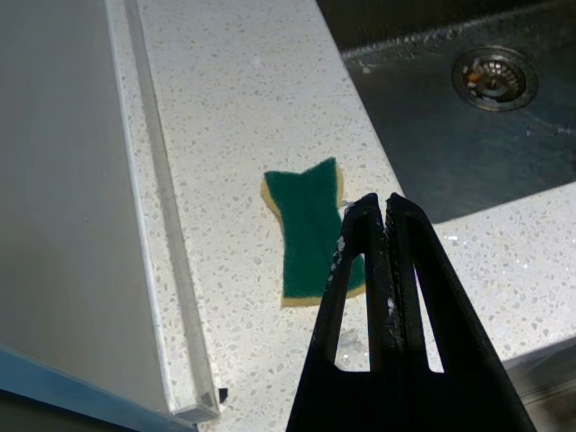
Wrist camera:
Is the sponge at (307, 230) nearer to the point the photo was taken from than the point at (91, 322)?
No.
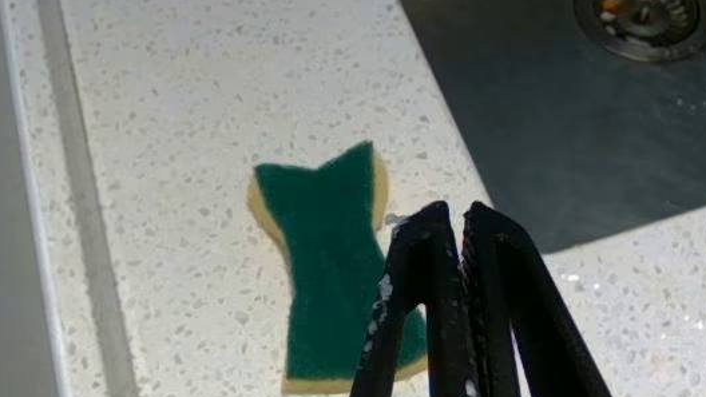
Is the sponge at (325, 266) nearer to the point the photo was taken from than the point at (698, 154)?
Yes.
